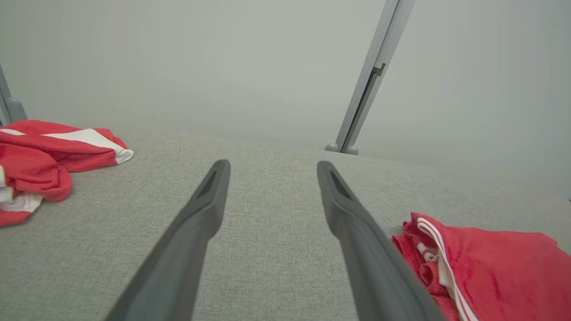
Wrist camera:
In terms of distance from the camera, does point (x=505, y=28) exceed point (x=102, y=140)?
yes
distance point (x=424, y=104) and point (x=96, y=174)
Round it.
31 in
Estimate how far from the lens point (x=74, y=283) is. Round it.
7 in
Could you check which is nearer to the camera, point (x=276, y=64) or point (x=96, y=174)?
point (x=96, y=174)
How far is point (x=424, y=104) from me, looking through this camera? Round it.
27 in
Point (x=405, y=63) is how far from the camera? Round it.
24 in
